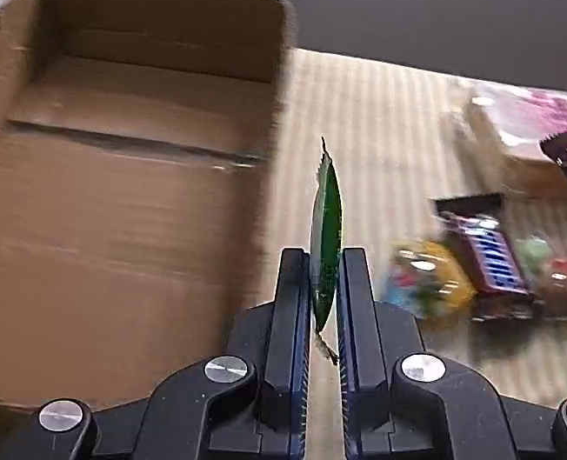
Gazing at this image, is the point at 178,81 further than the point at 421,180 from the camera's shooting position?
Yes

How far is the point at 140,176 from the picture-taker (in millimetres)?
269

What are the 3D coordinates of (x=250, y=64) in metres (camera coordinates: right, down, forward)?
(-0.021, -0.104, 0.329)

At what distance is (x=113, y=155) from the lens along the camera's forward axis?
0.277 m

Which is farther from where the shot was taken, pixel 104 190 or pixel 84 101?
pixel 84 101

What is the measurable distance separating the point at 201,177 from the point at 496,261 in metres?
0.154

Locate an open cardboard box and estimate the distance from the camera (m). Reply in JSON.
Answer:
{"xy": [90, 176], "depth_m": 0.266}

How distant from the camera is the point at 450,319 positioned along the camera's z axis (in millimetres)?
239

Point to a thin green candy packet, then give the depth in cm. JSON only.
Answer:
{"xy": [327, 219], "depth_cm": 11.6}

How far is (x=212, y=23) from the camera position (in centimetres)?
31.3

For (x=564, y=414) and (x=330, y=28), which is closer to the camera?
(x=564, y=414)

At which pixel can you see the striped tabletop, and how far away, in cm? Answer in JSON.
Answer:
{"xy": [386, 106], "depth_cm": 33.9}

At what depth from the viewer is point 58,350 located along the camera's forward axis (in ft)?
0.661

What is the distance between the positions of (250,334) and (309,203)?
18.7cm

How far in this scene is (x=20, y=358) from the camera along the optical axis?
19.6cm

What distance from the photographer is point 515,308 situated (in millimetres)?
234

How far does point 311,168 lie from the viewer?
0.973 ft

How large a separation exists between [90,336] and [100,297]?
19 mm

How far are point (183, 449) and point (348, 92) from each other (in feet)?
1.006

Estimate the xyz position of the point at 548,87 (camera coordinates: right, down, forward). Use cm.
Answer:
(41.1, -20.9, 73.7)
